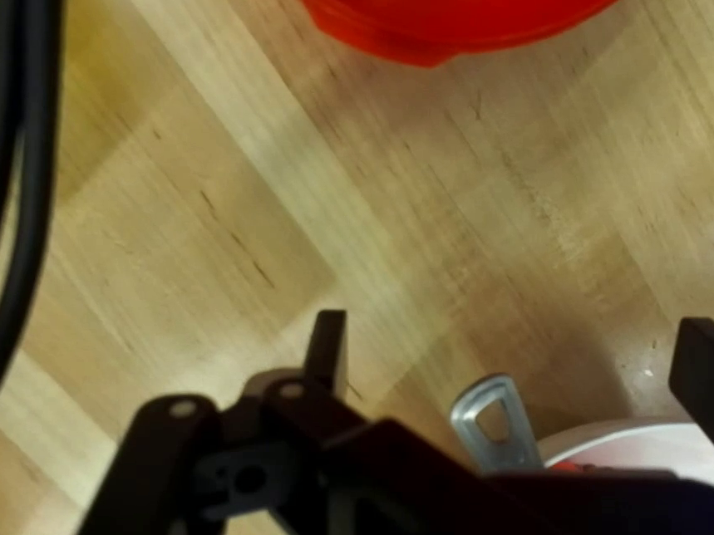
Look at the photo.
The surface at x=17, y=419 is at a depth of 23.1 cm.
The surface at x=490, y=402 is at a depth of 16.3 cm.
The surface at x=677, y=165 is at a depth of 24.4 cm.
